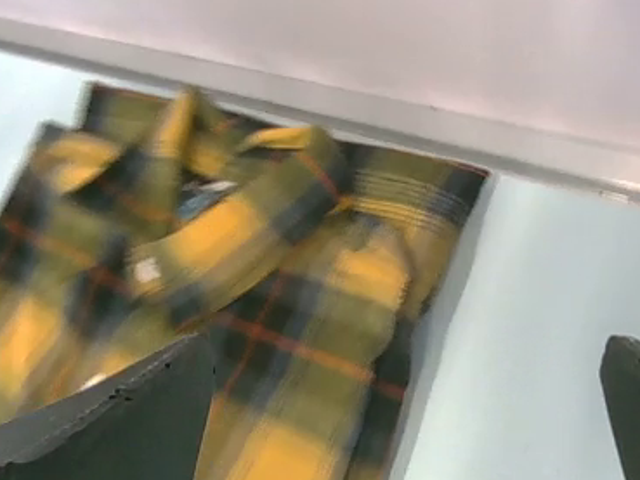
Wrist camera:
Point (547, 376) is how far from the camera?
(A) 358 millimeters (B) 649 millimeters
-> A
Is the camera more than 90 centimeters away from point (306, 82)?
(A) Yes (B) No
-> B
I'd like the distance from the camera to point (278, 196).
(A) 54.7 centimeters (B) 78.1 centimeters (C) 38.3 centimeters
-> C
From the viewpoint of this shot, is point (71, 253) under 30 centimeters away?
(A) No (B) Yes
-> A
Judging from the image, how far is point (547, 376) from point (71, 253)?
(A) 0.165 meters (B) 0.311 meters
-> B
